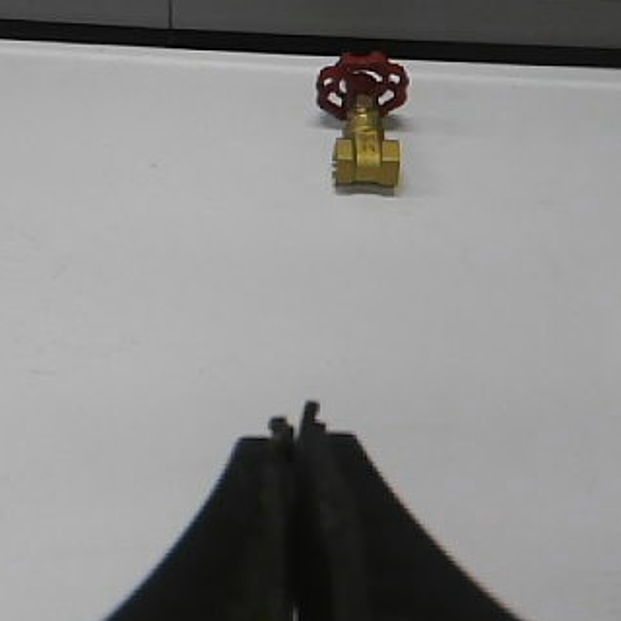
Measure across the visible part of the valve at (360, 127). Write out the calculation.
Real span ≈ 7.5 cm
Endpoints: (357, 188), (364, 54)
Apparent span = √((364 − 357)² + (188 − 54)²) = 134 px
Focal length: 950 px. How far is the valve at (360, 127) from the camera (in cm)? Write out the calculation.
Depth = focal length × real span ÷ apparent span = 950 × 7.5 ÷ 134 = 53.2 cm
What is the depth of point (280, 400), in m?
0.41
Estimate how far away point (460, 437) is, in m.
0.40
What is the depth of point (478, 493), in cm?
38.1
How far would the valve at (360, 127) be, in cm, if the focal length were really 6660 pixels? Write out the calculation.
Depth = focal length × real span ÷ apparent span = 6660 × 7.5 ÷ 134 = 372.8 cm
